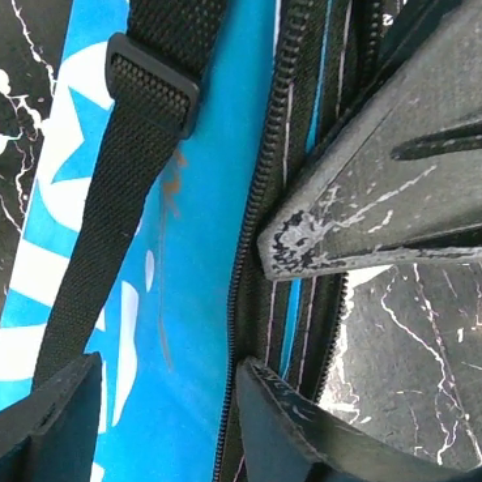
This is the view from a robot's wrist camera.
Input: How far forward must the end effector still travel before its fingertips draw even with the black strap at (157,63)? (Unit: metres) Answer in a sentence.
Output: Only counting the approach direction, the black strap at (157,63) is forward of the fingertip plane by 0.030 metres.
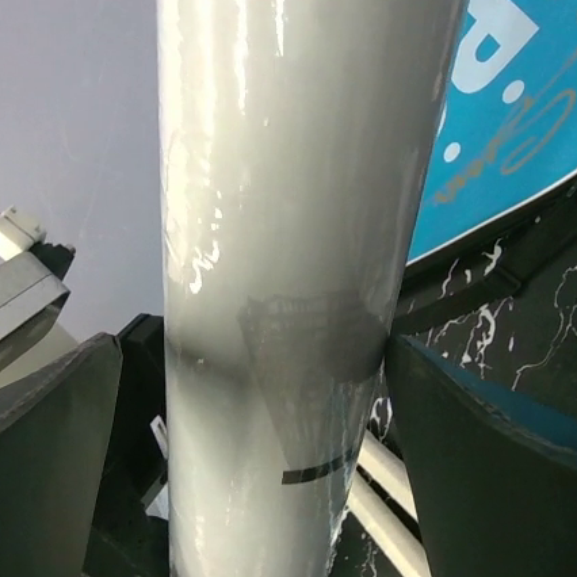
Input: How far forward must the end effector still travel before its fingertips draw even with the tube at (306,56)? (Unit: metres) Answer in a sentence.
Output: Only counting the approach direction, the tube at (306,56) is forward of the fingertip plane by 0.007 metres.
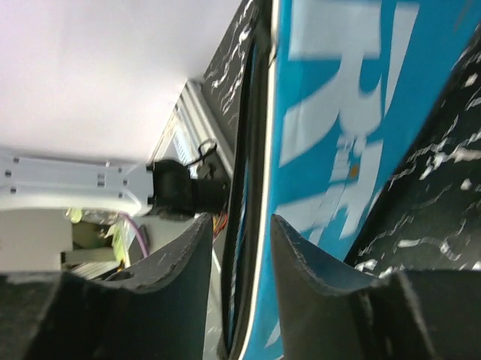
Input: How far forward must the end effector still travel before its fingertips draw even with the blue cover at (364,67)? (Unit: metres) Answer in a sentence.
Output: Only counting the approach direction, the blue cover at (364,67) is forward of the fingertip plane by 0.090 metres.
